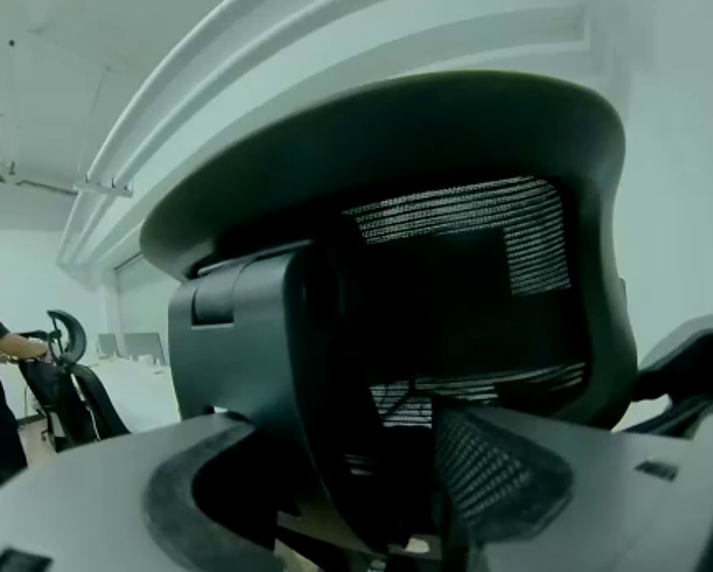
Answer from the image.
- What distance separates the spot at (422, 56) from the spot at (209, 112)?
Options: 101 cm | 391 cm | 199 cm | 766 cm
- 101 cm
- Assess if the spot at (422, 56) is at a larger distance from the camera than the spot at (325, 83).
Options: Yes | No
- No
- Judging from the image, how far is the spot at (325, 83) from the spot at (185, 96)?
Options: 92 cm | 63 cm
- 63 cm
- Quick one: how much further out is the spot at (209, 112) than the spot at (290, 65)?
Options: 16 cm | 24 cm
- 16 cm
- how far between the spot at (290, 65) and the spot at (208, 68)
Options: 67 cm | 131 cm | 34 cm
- 34 cm
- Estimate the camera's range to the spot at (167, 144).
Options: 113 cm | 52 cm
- 113 cm
